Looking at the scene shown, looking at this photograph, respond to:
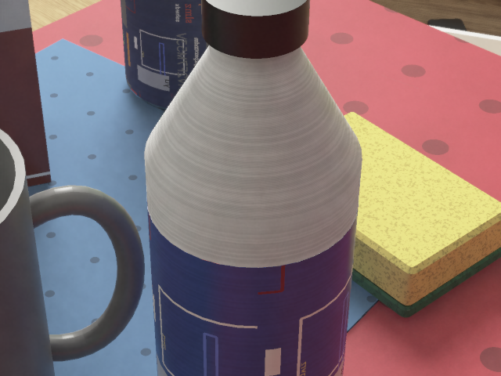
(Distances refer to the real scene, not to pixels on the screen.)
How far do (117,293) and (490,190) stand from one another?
0.212 m

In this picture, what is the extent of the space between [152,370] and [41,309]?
7.4 cm

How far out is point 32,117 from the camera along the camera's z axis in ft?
1.632

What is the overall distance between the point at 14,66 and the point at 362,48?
0.741 feet

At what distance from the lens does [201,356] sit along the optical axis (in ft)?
1.135

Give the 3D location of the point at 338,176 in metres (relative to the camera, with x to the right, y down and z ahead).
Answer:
(0.025, -0.003, 0.315)

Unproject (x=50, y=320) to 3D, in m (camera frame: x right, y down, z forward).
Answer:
(-0.082, 0.055, 0.450)

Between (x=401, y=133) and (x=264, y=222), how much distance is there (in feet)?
0.875

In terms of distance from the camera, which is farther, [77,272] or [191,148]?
[77,272]

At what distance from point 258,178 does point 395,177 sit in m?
0.190

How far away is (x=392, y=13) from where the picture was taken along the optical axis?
0.660 m

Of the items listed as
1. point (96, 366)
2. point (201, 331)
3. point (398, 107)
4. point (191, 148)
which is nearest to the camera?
point (191, 148)

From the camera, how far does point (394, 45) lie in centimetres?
63.1

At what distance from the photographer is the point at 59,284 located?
467 mm

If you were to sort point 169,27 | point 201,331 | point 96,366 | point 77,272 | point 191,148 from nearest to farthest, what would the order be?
point 191,148
point 201,331
point 96,366
point 77,272
point 169,27

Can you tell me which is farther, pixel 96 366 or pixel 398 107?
pixel 398 107

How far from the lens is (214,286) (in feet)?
1.065

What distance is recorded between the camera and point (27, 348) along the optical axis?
0.359 m

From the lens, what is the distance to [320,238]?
1.047 ft

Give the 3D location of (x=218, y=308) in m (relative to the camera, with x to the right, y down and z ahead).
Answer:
(-0.010, 0.036, 0.329)

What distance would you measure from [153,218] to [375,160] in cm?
18.5

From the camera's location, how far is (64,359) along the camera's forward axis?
40.0 cm
